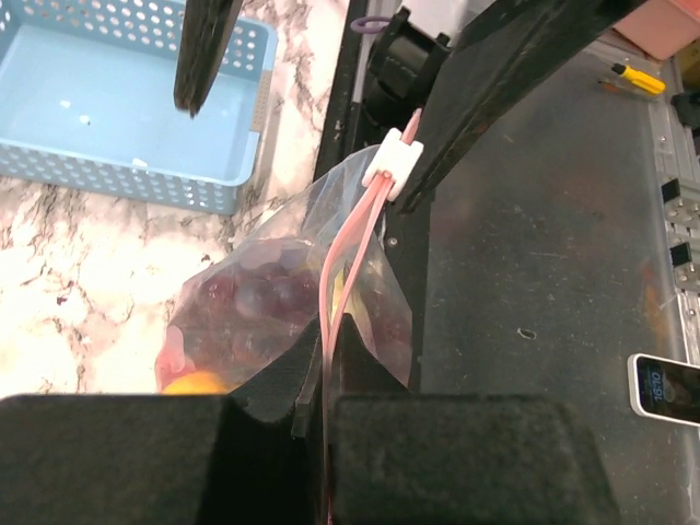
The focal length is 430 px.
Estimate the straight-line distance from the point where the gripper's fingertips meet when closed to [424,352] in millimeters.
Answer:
349

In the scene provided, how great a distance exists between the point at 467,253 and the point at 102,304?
40.9 centimetres

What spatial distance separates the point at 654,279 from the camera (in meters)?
0.608

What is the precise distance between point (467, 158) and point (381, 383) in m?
0.555

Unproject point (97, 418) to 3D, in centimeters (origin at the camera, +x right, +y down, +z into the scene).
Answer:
(-1.9, 1.1, 3.2)

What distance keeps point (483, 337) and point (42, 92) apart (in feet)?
1.848

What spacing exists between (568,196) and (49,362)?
0.657 m

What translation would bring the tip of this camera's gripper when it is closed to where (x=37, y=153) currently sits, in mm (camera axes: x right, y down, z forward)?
(-267, -118, 218)

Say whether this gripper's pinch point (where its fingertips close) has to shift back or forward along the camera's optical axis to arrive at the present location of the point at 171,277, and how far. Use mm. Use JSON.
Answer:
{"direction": "forward", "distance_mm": 285}

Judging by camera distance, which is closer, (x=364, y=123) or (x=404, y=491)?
(x=404, y=491)

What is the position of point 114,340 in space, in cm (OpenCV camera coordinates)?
(-22.6, 6.9, 40.1)

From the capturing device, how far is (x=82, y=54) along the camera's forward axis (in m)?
0.486

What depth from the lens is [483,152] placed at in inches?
23.65

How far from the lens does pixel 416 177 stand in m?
0.137

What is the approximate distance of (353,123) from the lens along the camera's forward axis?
55.8 cm

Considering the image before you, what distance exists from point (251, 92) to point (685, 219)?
2.203ft

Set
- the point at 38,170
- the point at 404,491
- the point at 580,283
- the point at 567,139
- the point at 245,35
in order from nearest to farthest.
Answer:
the point at 404,491 → the point at 38,170 → the point at 245,35 → the point at 580,283 → the point at 567,139

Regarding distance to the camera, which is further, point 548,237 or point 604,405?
point 548,237

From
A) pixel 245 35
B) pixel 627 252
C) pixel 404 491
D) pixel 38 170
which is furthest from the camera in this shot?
pixel 627 252

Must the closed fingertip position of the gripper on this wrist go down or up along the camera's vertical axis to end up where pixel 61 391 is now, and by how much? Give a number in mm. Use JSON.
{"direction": "down", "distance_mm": 91}

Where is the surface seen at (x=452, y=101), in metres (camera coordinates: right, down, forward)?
(0.031, -0.052, 0.134)

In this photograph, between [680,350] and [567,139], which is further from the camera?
[567,139]

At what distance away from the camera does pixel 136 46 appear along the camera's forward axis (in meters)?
0.497

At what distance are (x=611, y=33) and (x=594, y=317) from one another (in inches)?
22.16

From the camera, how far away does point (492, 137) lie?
0.615 metres

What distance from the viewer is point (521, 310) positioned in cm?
53.1

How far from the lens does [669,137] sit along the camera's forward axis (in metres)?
0.725
